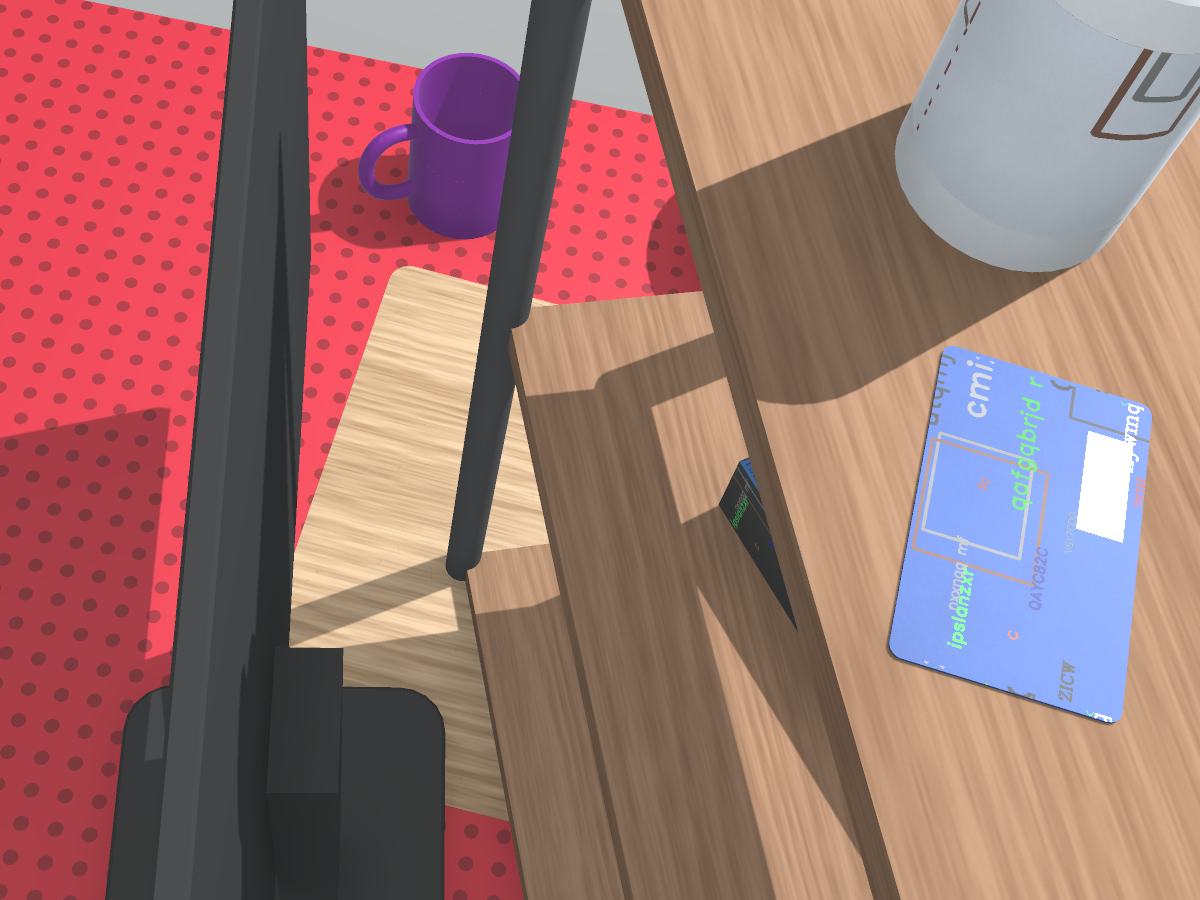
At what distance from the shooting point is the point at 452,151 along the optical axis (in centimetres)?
95.2

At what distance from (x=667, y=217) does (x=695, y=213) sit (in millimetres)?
662

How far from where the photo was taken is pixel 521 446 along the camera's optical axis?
3.154 feet

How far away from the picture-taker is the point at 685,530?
0.645 metres

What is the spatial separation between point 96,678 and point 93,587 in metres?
0.054

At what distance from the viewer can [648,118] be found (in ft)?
3.607

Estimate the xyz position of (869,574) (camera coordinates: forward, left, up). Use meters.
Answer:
(0.358, -0.061, -0.028)

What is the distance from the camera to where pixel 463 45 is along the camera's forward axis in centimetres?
137.0

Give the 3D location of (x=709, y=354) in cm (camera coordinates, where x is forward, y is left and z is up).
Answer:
(68.7, -4.8, 4.2)

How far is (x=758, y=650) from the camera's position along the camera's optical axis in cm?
62.4

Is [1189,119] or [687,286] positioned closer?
[1189,119]

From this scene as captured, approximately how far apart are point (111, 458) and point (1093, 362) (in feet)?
2.174

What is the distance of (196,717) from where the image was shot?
33.4cm

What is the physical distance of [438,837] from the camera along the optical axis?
83.2 centimetres

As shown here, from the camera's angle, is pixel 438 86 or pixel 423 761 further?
pixel 438 86

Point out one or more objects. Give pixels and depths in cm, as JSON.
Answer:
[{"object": "mug", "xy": [447, 164], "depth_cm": 96.4}]

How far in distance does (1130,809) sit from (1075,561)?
0.190 feet

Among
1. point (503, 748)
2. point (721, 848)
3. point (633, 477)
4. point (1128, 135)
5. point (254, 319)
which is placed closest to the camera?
point (1128, 135)
